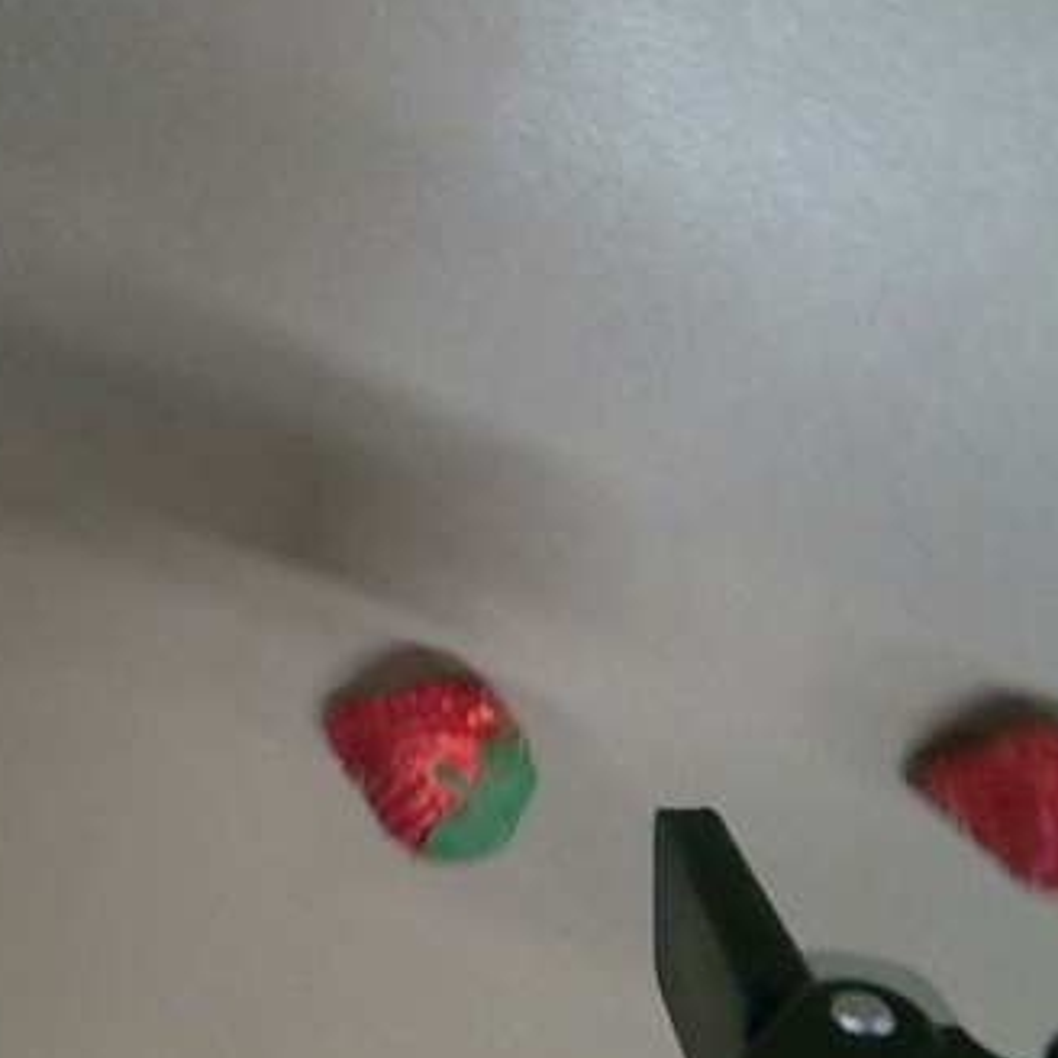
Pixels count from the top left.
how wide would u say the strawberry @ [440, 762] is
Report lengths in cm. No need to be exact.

around 3 centimeters

